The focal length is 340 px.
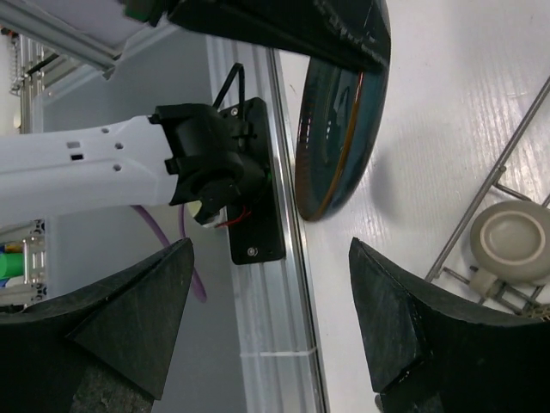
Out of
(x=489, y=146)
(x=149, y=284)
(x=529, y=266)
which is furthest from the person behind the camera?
(x=489, y=146)

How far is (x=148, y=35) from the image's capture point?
535 mm

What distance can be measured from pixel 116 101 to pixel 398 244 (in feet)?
1.645

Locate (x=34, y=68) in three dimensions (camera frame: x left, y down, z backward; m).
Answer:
(0.513, -0.283, -0.694)

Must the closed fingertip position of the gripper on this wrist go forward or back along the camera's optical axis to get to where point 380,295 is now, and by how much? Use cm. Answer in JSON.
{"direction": "back", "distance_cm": 4.9}

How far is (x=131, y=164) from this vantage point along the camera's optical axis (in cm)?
25.5

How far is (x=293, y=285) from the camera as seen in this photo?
383mm

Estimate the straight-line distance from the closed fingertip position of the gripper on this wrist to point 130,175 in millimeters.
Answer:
156

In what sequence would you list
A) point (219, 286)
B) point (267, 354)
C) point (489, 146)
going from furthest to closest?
point (219, 286)
point (267, 354)
point (489, 146)

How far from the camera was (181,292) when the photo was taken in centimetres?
13.2

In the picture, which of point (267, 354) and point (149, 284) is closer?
point (149, 284)

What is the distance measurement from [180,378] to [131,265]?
17.9cm

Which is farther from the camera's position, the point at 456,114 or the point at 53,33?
the point at 53,33

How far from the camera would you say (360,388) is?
0.342 meters

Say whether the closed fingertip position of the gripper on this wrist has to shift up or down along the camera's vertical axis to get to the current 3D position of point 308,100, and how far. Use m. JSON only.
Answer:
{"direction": "up", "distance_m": 0.094}

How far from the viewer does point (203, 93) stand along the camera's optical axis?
1.544ft

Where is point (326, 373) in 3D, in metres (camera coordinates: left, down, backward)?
(-0.048, 0.181, -0.360)

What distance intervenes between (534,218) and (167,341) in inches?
9.89

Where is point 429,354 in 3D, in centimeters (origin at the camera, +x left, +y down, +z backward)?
(-2.9, 3.0, -6.7)

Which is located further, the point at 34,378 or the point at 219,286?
the point at 219,286

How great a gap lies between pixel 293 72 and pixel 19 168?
0.297 m

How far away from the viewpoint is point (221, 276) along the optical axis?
43.1 cm

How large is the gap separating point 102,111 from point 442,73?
530mm

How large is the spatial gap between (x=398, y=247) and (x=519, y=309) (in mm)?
109

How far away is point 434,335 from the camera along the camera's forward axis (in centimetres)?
6.4

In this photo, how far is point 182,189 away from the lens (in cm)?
28.6

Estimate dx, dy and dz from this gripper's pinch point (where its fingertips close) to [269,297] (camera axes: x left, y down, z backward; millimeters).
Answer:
(9, 90, -247)
